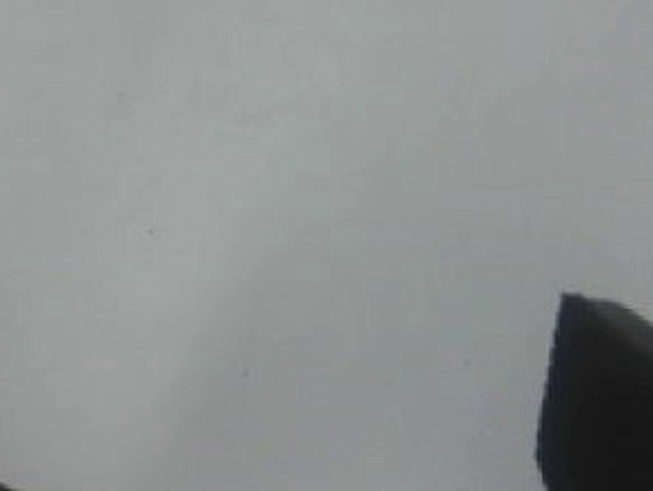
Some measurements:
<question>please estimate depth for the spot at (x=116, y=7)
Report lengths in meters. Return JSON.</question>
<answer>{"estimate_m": 0.345}</answer>
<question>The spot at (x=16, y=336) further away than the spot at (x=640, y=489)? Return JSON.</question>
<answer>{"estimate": true}</answer>
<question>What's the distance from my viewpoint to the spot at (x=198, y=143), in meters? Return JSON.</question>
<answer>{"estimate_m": 0.350}</answer>
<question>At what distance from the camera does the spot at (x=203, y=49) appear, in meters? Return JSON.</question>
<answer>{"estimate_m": 0.351}</answer>
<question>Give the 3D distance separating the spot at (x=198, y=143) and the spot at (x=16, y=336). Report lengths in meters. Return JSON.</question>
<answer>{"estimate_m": 0.081}</answer>
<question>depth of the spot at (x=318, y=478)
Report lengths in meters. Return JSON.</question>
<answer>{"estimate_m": 0.356}</answer>
